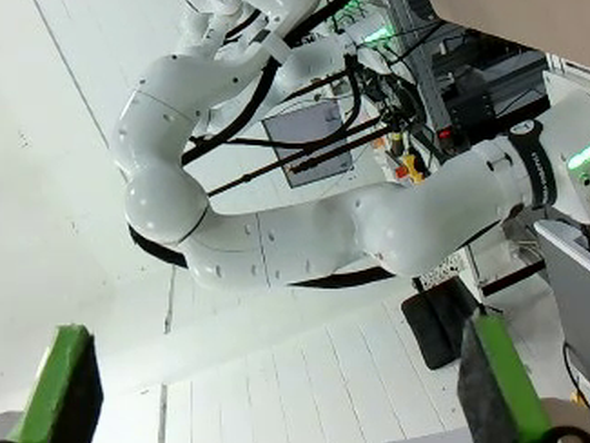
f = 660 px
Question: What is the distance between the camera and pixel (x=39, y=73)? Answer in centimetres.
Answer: Maybe 422.5 centimetres.

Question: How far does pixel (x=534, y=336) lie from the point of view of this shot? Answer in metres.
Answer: Looks like 3.181 metres.

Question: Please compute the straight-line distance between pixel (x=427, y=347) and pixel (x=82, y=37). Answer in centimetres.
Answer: I'd say 298.5 centimetres.

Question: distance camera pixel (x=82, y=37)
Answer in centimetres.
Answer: About 419.5 centimetres.

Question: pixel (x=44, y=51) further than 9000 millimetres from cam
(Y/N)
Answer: N

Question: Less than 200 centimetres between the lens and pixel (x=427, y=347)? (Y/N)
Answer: N

